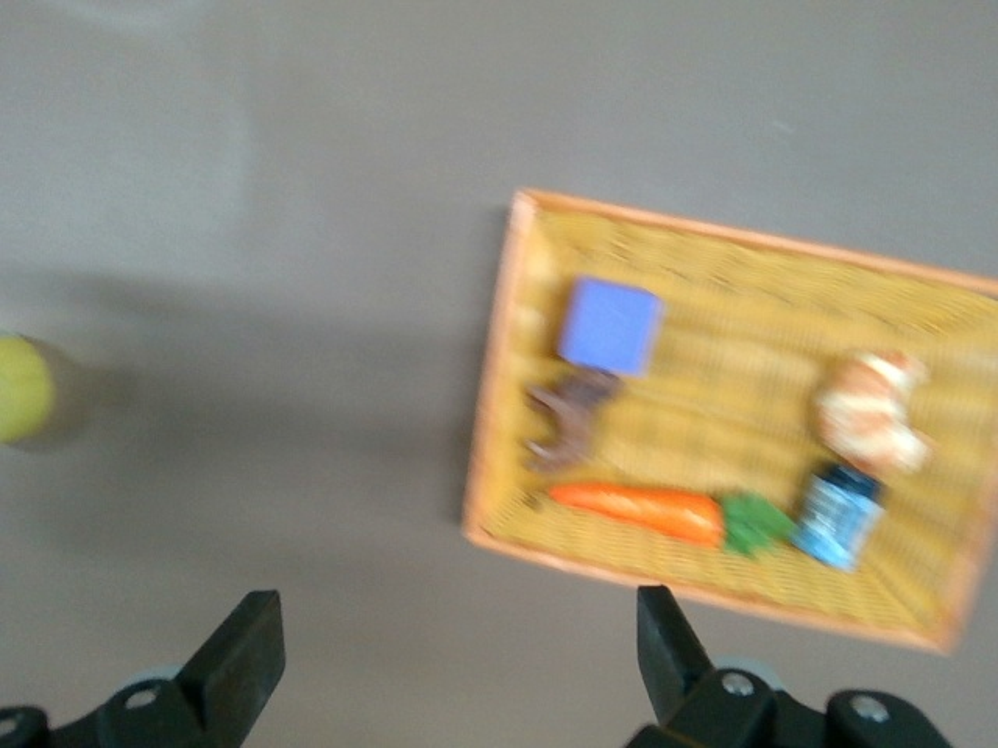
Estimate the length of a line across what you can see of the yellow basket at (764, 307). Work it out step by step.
Physical size ≈ 28.0 cm
Edge pixels: (707, 602), (777, 239)
Size in the image = √((777 − 707)² + (602 − 239)²) = 370 px
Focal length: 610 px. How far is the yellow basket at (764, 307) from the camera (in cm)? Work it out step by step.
Distance = focal length × physical size / size in the image = 610 × 28.0 / 370 = 46.2 cm
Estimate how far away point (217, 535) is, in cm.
56.0
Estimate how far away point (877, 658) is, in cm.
52.7
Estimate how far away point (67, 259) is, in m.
0.54
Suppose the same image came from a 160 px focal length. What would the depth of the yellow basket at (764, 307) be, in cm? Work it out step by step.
Distance = focal length × physical size / size in the image = 160 × 28.0 / 370 = 12.1 cm
